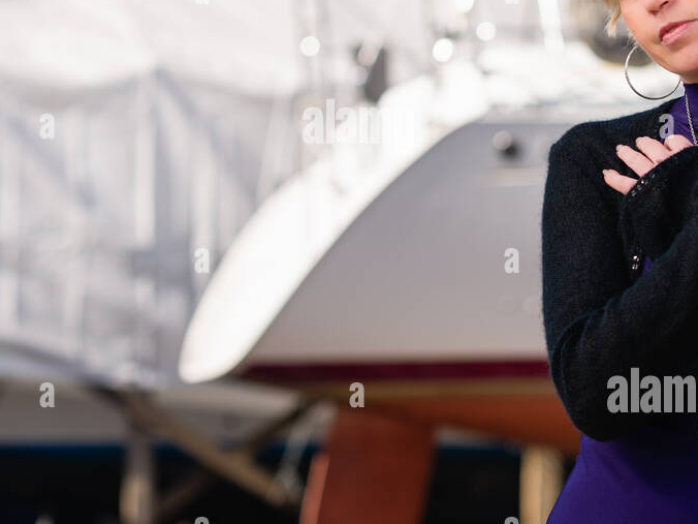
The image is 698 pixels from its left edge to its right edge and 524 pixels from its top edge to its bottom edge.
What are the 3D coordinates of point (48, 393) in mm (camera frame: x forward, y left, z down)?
(4167, 898, 390)

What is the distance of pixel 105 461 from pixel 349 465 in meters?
3.51

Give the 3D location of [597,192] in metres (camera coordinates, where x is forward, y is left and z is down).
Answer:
(1.01, -0.18, -0.05)

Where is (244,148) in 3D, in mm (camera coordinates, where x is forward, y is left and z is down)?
(6526, 496, -537)

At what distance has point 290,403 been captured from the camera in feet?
23.7

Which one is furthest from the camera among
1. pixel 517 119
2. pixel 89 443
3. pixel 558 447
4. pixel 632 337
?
pixel 89 443

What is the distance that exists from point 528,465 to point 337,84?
216cm

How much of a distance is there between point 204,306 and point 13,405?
298 centimetres

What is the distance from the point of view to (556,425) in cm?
469

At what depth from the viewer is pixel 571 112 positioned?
4.15 meters

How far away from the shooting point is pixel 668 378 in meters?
0.93

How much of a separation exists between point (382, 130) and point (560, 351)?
3.52m

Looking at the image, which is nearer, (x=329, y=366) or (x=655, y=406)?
(x=655, y=406)

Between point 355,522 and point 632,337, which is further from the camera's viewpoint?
point 355,522

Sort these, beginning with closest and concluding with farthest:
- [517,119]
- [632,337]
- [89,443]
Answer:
[632,337], [517,119], [89,443]

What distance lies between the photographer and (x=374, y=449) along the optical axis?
4720 mm

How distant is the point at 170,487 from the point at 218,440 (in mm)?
571

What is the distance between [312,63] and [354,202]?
8.18 feet

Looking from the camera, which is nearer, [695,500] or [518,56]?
[695,500]

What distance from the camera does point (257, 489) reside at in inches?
233

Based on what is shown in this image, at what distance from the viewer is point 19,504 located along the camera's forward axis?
312 inches

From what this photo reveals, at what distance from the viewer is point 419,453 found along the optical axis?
4.80m

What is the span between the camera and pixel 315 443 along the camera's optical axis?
26.3 ft
